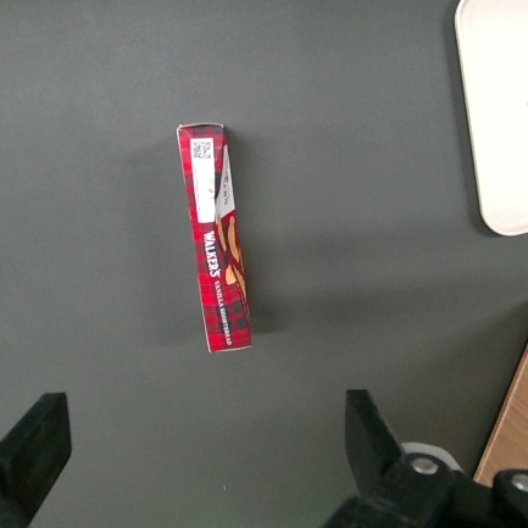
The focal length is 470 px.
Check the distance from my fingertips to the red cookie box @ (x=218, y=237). roughly 27.0 cm
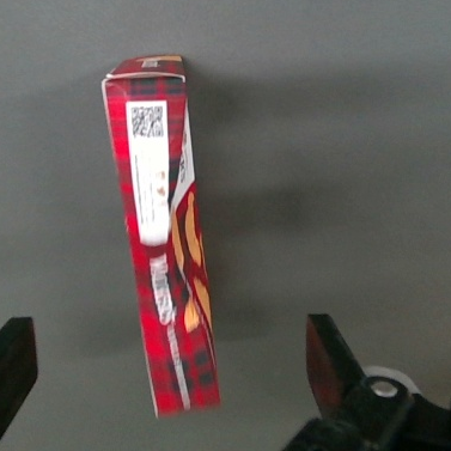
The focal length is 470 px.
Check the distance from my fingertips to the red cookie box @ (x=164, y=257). roughly 8.3 cm
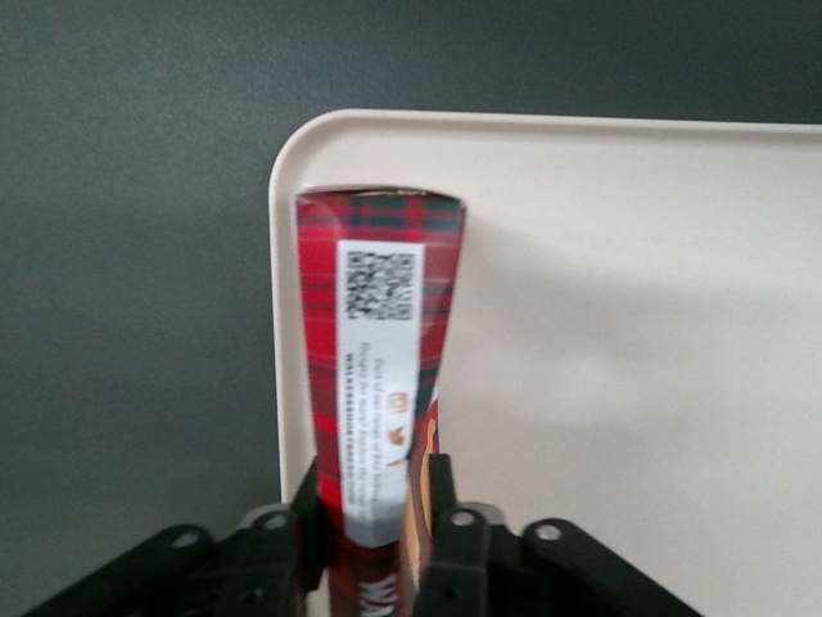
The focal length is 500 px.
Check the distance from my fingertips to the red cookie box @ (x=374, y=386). roughly 5.8 cm
